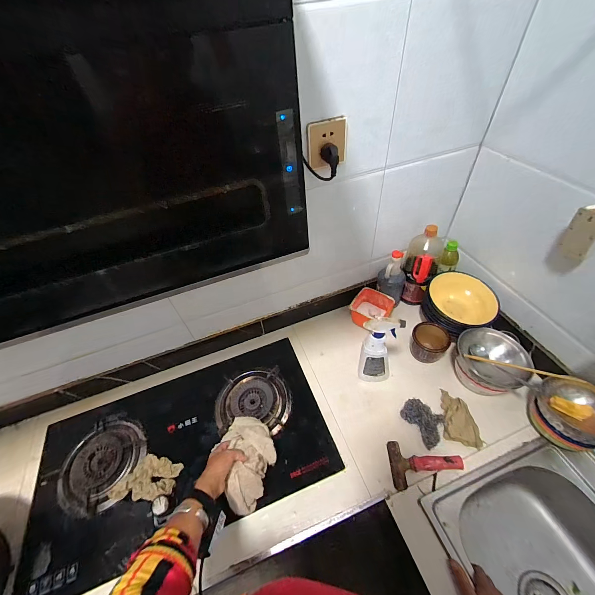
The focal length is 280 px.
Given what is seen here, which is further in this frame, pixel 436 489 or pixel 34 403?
pixel 34 403

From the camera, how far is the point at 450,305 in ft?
2.855

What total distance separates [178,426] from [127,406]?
17.9cm

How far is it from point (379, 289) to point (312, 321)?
0.818 ft

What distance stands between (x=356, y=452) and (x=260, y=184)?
25.79 inches

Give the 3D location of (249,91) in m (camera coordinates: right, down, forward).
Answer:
(-0.075, -0.323, 0.443)

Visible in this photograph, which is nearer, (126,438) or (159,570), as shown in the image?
(159,570)

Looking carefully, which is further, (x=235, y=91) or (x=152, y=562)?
(x=235, y=91)

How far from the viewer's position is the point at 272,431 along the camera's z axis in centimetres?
73.7

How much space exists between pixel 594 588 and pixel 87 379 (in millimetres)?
1338

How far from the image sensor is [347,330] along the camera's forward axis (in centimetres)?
92.3

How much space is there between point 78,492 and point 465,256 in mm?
1235

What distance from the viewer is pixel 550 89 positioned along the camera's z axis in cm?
57.9

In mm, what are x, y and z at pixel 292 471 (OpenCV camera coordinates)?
(-11, 421, 682)

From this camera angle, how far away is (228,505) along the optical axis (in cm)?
60.6

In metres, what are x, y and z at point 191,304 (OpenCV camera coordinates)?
(-0.315, 0.019, 0.835)

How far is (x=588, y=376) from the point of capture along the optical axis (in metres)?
0.670

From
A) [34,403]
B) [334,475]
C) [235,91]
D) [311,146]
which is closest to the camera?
[235,91]

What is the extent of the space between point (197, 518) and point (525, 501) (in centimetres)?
80.6

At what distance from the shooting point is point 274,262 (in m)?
0.668

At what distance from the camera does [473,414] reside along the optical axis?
80.0cm

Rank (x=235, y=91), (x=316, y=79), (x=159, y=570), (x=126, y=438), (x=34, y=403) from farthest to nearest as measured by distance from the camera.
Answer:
(x=34, y=403) → (x=126, y=438) → (x=316, y=79) → (x=235, y=91) → (x=159, y=570)

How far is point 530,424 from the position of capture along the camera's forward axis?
0.702 m
